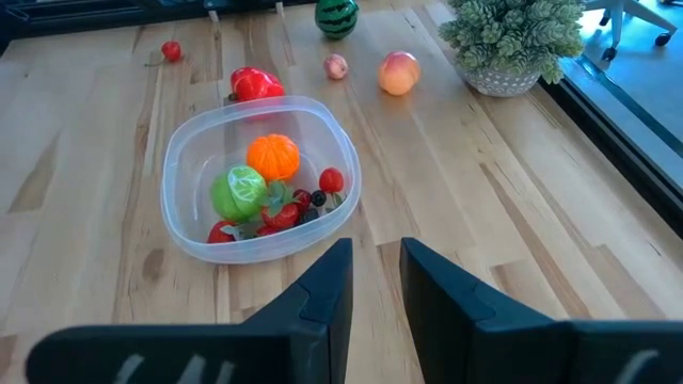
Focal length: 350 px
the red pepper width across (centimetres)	5.3
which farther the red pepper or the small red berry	small red berry
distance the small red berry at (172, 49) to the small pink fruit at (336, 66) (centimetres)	23.9
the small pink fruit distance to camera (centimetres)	45.3
